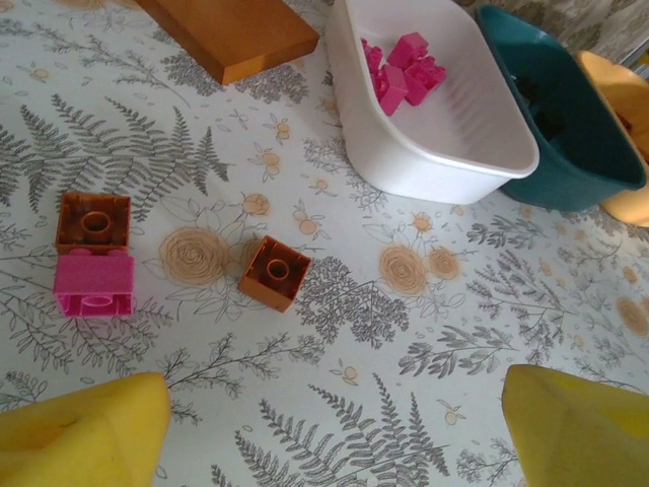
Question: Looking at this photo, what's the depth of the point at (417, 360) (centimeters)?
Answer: 26.1cm, roughly.

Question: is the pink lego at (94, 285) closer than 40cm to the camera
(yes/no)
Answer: yes

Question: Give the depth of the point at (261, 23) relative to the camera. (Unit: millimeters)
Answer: The point at (261, 23) sits about 344mm away.

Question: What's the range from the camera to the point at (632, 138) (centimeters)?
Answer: Close to 55.6cm.

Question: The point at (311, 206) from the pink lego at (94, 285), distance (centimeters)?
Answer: They're about 15.4cm apart.

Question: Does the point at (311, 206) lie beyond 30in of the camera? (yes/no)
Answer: no

